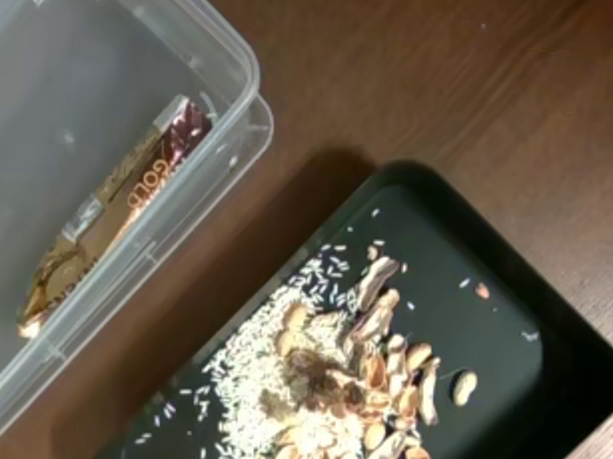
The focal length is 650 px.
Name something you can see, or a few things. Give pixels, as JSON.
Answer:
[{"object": "clear tub", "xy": [214, 68]}]

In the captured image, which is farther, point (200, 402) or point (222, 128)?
point (200, 402)

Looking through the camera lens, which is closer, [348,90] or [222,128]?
[222,128]

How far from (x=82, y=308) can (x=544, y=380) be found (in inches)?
11.01

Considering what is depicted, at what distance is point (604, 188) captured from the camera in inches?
16.11

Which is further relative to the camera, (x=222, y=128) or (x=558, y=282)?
(x=558, y=282)

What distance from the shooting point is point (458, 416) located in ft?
1.307

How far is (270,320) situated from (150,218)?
0.123 m

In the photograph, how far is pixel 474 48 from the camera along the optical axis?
41.2cm

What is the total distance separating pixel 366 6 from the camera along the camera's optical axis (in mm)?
412

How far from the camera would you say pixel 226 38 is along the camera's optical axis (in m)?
0.302

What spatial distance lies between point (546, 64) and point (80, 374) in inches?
13.61

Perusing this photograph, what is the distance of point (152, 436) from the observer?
395 millimetres

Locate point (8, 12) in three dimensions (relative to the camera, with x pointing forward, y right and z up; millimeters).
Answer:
(402, -188, 136)

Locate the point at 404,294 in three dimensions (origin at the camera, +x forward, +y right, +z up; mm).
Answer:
(400, 58, -40)

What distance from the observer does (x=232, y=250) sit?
0.404 metres

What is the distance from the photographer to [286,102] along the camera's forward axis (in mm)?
409

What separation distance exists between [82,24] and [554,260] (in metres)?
0.325
